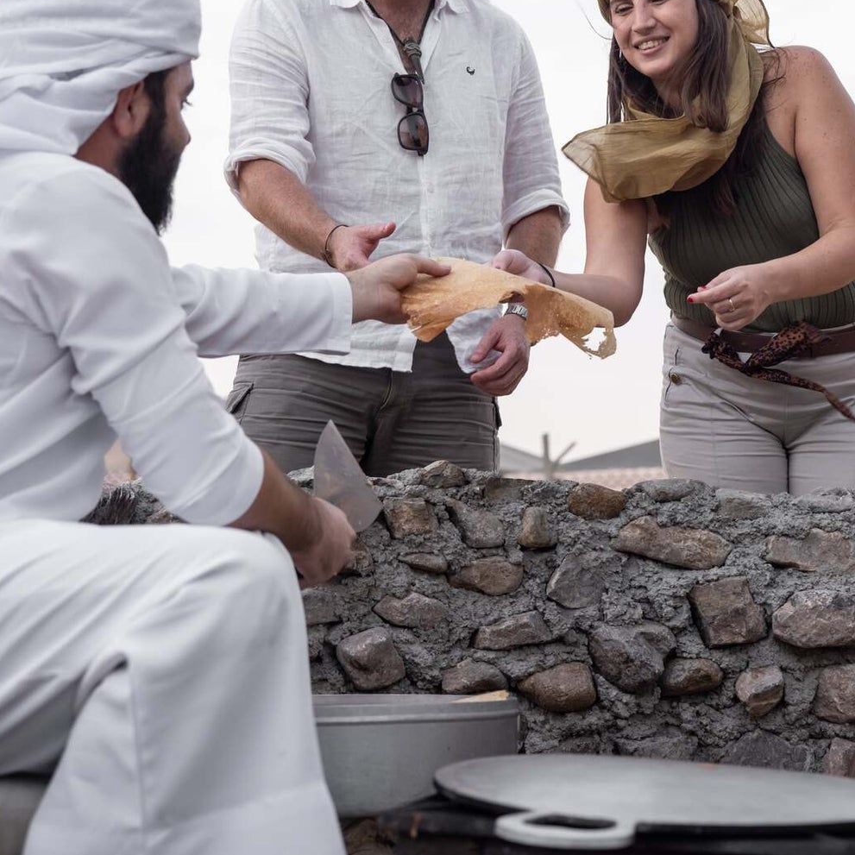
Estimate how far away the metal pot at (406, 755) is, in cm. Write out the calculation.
Endpoints: (319, 749), (519, 741)
Actual size ≈ 34.4 cm
Apparent size = √((519 − 319)² + (749 − 741)²) = 200 px
Focal length ≈ 1480 px
Depth = focal length × actual size / apparent size = 1480 × 34.4 / 200 = 254.6 cm
